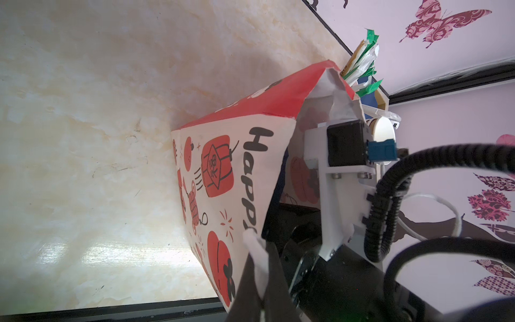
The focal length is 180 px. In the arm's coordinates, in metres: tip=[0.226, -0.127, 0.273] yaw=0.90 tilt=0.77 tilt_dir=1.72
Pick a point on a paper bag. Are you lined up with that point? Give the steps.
Paper bag: pixel (231, 153)
Going straight down, the gripper lands at: (227, 232)
Gap right in the picture ≈ -0.004 m
Gap up in the picture ≈ 0.053 m
Picture right, in the arm's axes = (cos(yaw), sin(yaw)) = (cos(0.90), sin(0.90)) = (0.622, 0.783)
Picture up, in the arm's axes = (-sin(yaw), cos(yaw)) = (-0.783, 0.622)
Move = gap right × picture right + gap up × picture up = -0.004 × (0.622, 0.783) + 0.053 × (-0.783, 0.622) = (-0.044, 0.030) m
New position = tip + move = (0.226, -0.127) + (-0.044, 0.030) = (0.182, -0.097) m
Distance to move = √((-0.044)² + 0.030²) = 0.053 m
Lined up (within 0.02 m)? 0.053 ≥ 0.02, so no
